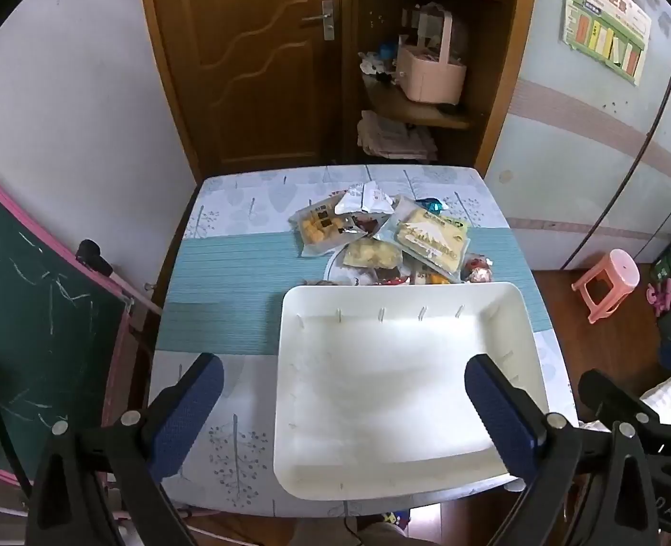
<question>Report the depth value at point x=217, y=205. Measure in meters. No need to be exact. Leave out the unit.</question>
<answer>0.58</answer>
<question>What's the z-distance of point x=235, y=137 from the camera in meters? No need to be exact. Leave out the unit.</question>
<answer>1.35</answer>
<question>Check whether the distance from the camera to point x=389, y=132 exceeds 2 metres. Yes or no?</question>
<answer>No</answer>
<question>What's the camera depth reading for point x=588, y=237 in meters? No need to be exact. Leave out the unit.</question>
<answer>1.03</answer>
